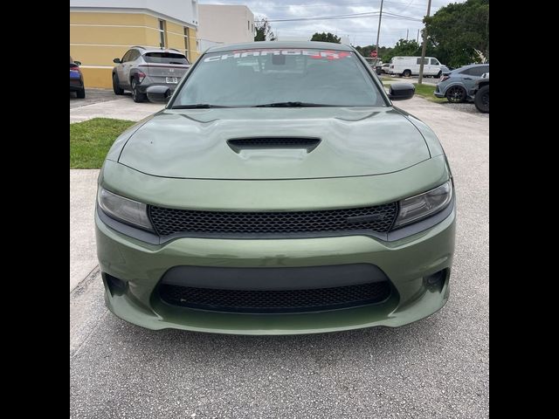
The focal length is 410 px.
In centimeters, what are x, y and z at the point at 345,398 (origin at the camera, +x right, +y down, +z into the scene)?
(29, 82, 180)

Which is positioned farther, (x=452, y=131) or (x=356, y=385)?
(x=452, y=131)

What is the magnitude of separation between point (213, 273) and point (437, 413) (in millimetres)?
1089

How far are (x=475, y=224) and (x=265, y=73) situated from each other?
7.63ft

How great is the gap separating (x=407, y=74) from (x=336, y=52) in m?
40.9

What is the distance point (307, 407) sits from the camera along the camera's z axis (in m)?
1.76

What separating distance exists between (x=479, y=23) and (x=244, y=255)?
138 ft

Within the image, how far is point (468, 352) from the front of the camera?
208cm

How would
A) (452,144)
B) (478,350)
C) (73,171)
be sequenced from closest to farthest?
(478,350), (73,171), (452,144)

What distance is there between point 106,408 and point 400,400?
126 centimetres

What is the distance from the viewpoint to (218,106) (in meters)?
2.80

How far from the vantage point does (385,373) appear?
1.94 m

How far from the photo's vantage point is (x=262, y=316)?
183cm

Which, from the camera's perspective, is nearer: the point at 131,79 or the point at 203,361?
the point at 203,361

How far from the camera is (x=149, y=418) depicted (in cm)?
171

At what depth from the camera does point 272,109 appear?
8.64ft

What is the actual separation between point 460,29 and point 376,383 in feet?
139

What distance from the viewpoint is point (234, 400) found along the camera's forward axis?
1798mm

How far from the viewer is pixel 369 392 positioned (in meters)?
1.83

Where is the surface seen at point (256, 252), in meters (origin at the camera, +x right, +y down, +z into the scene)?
(-0.09, 0.17, 1.66)

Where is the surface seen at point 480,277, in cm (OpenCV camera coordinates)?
(137, 46, 283)

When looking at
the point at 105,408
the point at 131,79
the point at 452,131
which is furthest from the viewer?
the point at 131,79

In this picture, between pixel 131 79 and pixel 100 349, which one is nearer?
pixel 100 349
